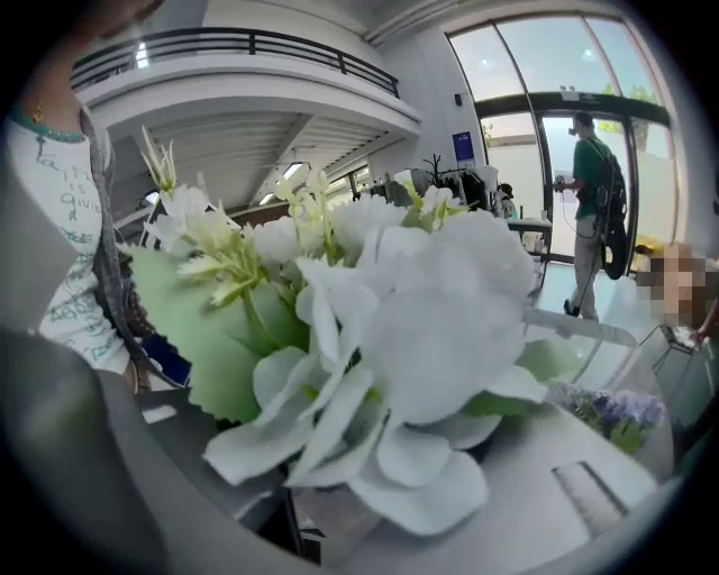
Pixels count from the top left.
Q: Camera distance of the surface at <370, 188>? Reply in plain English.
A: Estimated at 3.21 metres.
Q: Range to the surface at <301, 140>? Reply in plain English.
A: Looks like 2.41 metres.
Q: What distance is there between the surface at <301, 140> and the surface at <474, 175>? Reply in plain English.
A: About 2.90 metres apart.
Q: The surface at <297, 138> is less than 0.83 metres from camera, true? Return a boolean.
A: False
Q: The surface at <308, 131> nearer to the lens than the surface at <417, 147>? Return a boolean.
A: True
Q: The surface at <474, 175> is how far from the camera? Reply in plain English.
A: Maybe 1.98 metres.
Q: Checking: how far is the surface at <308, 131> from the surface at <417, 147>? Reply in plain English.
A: I'd say 1.93 metres.
